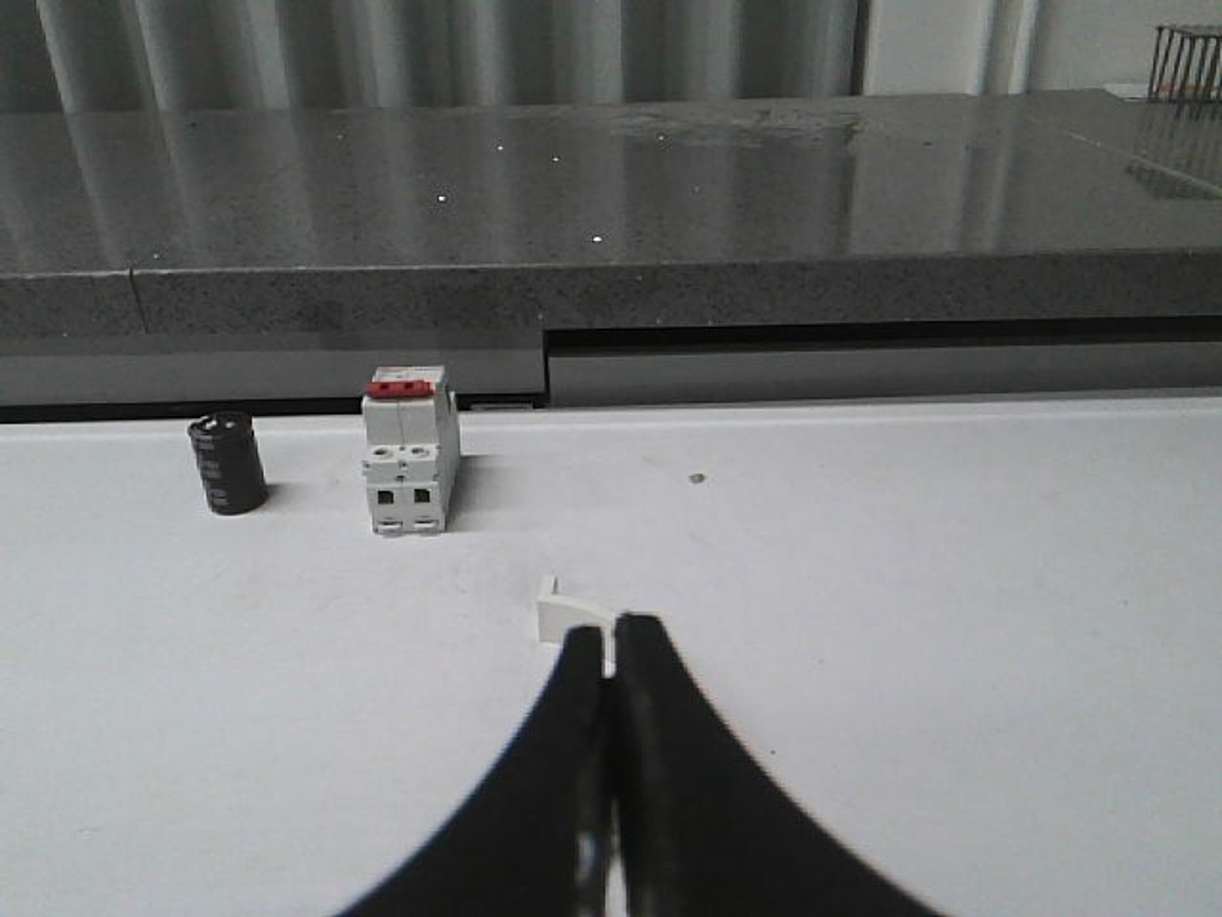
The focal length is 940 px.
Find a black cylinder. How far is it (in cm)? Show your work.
Position in the image: (222, 438)
Edges: (216, 412), (241, 512)
Size in pixels = √((241 − 216)² + (512 − 412)²) = 103 px
True size ≈ 5.3 cm
Distance = focal length × true size / size in pixels = 940 × 5.3 / 103 = 48.4 cm
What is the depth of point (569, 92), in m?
1.009
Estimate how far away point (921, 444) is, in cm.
53.8
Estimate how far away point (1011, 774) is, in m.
0.328
